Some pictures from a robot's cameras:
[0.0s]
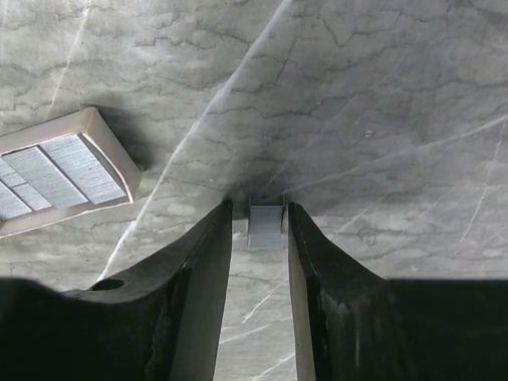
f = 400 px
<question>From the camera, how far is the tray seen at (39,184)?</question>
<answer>About 120 millimetres</answer>
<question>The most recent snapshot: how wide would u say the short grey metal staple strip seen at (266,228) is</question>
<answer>About 13 millimetres</answer>
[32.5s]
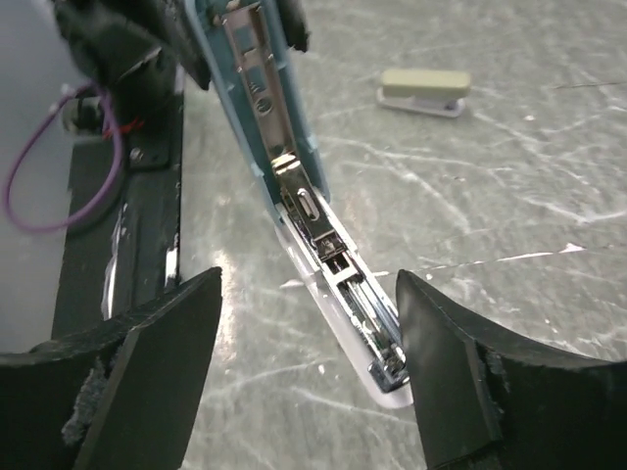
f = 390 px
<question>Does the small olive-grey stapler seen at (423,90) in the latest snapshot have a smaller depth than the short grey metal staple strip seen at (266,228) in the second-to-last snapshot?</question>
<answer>Nope</answer>
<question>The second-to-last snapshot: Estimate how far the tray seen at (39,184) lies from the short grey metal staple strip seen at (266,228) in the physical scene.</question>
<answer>About 77 millimetres</answer>
